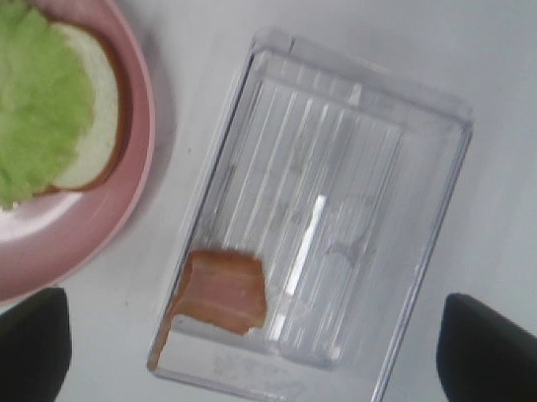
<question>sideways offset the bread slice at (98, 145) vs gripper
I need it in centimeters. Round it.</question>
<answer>Left: 8 cm</answer>
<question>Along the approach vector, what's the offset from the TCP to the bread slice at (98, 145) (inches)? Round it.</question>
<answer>Approx. 6 in</answer>
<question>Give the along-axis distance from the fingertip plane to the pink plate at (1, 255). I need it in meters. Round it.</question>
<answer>Approx. 0.15 m</answer>
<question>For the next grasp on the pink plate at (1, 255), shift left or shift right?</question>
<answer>Left</answer>
